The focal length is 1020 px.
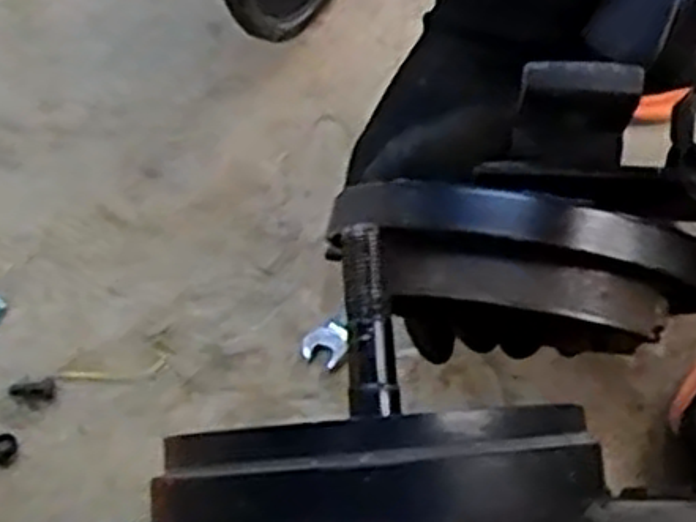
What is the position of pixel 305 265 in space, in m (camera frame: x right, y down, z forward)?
(-0.022, 0.002, 0.541)

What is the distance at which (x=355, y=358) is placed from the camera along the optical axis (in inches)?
11.25

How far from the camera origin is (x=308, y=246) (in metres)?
0.545

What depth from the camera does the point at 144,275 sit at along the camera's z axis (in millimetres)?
540

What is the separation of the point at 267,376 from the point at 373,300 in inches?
9.31

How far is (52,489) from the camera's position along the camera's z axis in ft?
1.583

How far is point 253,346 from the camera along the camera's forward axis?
1.709 feet

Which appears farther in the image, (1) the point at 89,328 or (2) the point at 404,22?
(2) the point at 404,22

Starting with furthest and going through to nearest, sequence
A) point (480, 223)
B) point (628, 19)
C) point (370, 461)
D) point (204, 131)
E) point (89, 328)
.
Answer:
point (204, 131) → point (89, 328) → point (628, 19) → point (480, 223) → point (370, 461)

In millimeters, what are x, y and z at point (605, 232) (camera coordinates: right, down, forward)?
(75, -8, 293)

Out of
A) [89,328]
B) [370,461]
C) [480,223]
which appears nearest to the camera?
[370,461]

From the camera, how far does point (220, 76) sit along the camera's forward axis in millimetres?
602

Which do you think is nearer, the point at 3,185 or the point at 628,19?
the point at 628,19

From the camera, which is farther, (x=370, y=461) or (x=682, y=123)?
(x=682, y=123)

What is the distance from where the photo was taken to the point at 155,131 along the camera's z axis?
58.0cm

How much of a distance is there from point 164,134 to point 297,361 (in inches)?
6.12

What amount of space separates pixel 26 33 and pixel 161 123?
0.324ft

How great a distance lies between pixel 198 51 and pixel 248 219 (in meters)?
0.121

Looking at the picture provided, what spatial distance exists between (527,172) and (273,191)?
10.04 inches

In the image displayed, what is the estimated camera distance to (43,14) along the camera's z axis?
0.620 meters

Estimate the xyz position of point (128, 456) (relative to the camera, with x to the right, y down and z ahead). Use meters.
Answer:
(-0.102, 0.091, 0.488)

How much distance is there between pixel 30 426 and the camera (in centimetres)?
49.6

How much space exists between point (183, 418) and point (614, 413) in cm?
21.0
